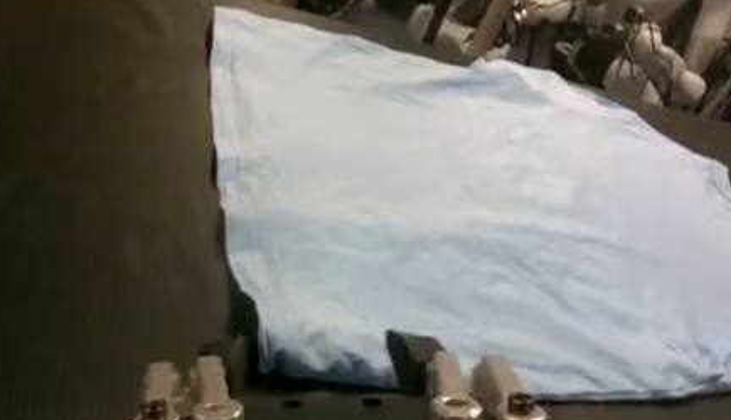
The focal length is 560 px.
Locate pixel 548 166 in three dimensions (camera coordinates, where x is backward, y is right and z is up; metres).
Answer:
(-0.508, 0.158, 0.038)

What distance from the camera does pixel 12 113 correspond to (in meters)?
0.303

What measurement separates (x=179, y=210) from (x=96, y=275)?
65mm

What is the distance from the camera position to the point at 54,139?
0.984ft

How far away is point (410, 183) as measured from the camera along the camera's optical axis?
1.308ft

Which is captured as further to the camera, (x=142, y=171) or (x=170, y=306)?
(x=142, y=171)

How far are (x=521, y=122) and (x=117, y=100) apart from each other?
0.389m

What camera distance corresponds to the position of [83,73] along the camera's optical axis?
36.2 centimetres

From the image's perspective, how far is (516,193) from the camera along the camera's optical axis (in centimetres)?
44.6

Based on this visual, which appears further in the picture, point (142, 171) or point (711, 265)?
point (711, 265)

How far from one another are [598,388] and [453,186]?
0.172 m

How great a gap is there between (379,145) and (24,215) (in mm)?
253

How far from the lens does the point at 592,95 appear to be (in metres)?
0.725

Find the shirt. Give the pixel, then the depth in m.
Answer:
[484, 191], 0.428 m

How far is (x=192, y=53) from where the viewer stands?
444mm

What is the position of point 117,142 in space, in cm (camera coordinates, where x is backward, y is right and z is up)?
(-31.8, -14.9, 4.1)

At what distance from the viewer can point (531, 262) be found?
36.7 cm

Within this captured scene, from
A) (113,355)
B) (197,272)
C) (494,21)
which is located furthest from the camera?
(494,21)
